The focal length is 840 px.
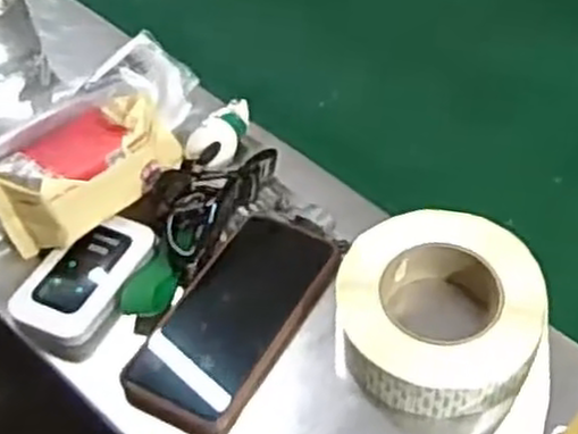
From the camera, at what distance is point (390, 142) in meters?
0.740

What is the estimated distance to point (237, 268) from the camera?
621 millimetres

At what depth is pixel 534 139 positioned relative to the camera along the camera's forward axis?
0.708 m

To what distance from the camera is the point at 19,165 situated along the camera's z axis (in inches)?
24.09

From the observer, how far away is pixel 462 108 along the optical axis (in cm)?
73.9

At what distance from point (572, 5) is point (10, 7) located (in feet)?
1.660

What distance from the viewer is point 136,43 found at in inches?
26.92

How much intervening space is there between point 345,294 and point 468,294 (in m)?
0.097

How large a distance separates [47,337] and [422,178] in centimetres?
32.5

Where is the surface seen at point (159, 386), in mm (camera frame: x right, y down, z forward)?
(-79, 107, 563)

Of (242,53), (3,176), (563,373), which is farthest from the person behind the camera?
(242,53)

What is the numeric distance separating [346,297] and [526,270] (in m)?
0.121

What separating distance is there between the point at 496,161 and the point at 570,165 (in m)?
0.064

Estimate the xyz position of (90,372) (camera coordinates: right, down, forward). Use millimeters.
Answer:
(-127, 101, 588)

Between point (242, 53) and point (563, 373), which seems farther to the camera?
point (242, 53)

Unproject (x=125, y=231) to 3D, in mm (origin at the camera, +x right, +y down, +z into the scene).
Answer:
(-113, 9, 627)

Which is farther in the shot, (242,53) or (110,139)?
(242,53)

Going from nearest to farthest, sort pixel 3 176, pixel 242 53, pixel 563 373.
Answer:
pixel 563 373 → pixel 3 176 → pixel 242 53

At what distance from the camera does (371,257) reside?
567 mm

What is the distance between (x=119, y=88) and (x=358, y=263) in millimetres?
248

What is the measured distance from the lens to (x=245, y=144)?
690 mm

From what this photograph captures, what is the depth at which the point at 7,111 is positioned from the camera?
2.391ft
